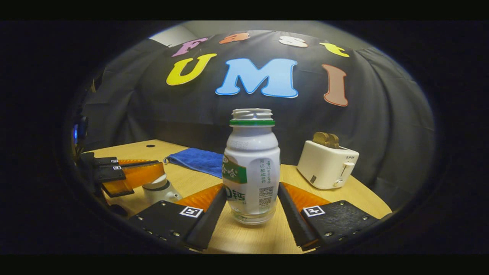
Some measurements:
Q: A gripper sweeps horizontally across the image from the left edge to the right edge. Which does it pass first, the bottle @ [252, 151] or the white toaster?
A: The bottle.
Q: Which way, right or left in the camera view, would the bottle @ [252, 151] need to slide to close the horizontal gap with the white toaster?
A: Right.
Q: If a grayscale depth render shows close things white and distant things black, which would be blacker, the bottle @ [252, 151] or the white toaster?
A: The white toaster.
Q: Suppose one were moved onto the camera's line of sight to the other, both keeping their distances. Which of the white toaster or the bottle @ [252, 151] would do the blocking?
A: The bottle.
